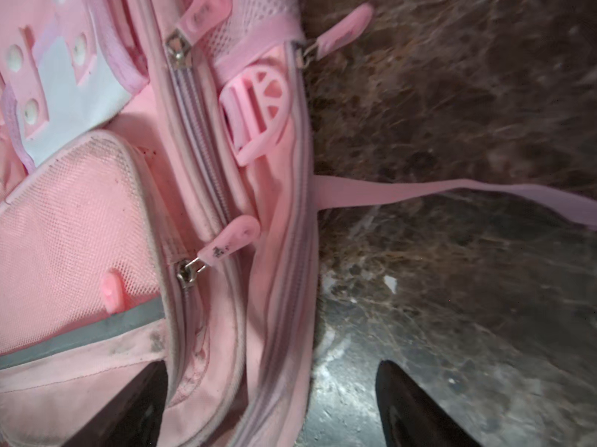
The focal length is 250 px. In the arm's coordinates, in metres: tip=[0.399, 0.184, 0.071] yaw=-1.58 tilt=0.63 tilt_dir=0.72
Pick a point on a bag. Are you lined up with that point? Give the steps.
Bag: pixel (119, 187)
Spot straight below the gripper: (272, 367)
Error right in the image ~ -0.077 m
Error up in the image ~ 0.071 m
Image right, in the arm's axes = (cos(yaw), sin(yaw)) = (cos(-1.58), sin(-1.58)) = (-0.009, -1.000)
Image up, in the arm's axes = (-sin(yaw), cos(yaw)) = (1.000, -0.009)
Move = error right * image right + error up * image up = -0.077 * (-0.009, -1.000) + 0.071 * (1.000, -0.009) = (0.072, 0.076) m
New position = tip + move = (0.399, 0.184) + (0.072, 0.076) = (0.471, 0.260) m
Distance to move = sqrt(0.072**2 + 0.076**2) = 0.105 m
Lined up (within 0.02 m)? 0.105 >= 0.02, so no
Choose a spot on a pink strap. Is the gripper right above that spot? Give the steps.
Pink strap: pixel (337, 193)
Spot straight below the gripper: (272, 367)
Error right in the image ~ 0.017 m
Error up in the image ~ 0.068 m
Image right, in the arm's axes = (cos(yaw), sin(yaw)) = (cos(-1.58), sin(-1.58)) = (-0.009, -1.000)
Image up, in the arm's axes = (-sin(yaw), cos(yaw)) = (1.000, -0.009)
Move = error right * image right + error up * image up = 0.017 * (-0.009, -1.000) + 0.068 * (1.000, -0.009) = (0.068, -0.018) m
New position = tip + move = (0.399, 0.184) + (0.068, -0.018) = (0.467, 0.166) m
Distance to move = sqrt(0.068**2 + (-0.018)**2) = 0.070 m
Lined up (within 0.02 m)? 0.070 >= 0.02, so no
